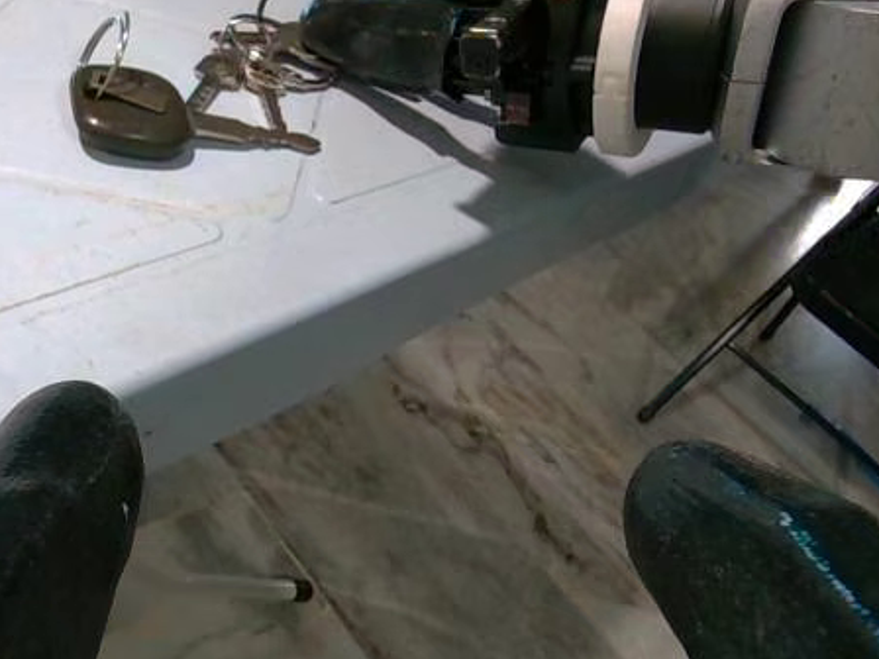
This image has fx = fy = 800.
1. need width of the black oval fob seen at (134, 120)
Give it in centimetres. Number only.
3.1
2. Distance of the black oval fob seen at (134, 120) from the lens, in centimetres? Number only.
22.2
